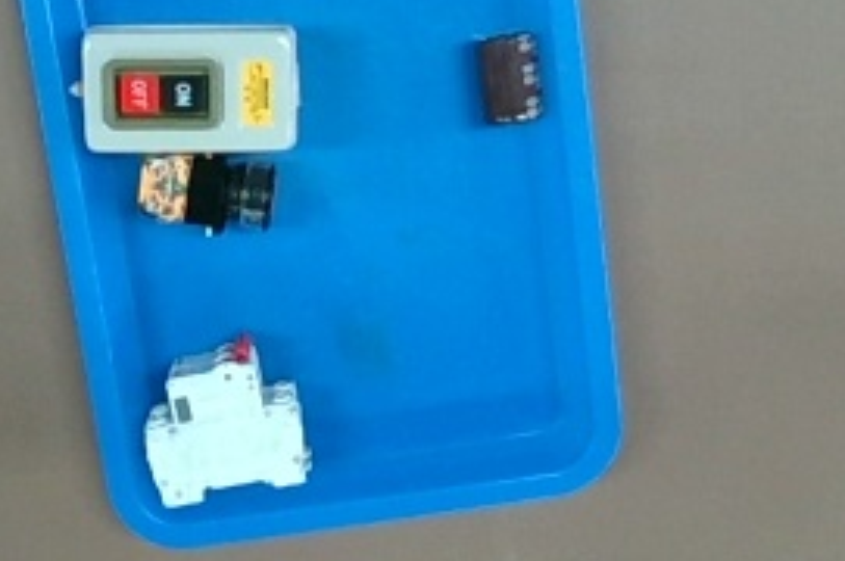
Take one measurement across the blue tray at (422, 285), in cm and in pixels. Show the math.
Real span ≈ 26.1 cm
Edge pixels: (64, 232), (591, 154)
Span in the image = √((591 − 64)² + (232 − 154)²) = 533 px
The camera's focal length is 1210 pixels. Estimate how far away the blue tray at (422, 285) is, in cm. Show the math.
Distance = focal length × real span ÷ span in the image = 1210 × 26.1 ÷ 533 = 59.3 cm
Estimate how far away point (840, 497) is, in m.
0.66
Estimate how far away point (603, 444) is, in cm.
61.4
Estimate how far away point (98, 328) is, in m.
0.60
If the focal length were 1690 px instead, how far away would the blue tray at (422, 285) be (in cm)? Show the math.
Distance = focal length × real span ÷ span in the image = 1690 × 26.1 ÷ 533 = 82.8 cm
